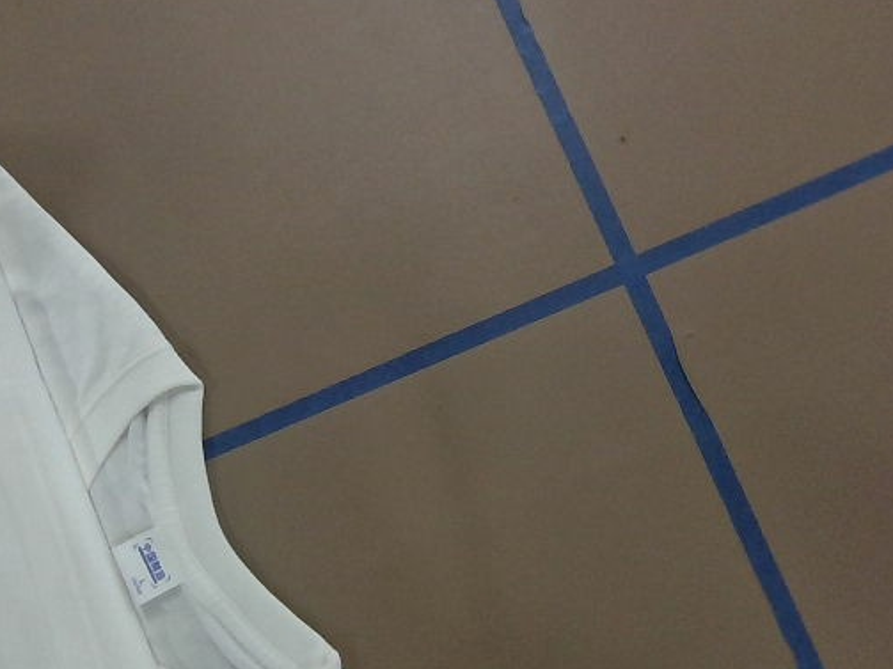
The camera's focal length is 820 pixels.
(1) How wide is the small white label from the gripper's point of view, in millimeters? Number only.
Solution: 24
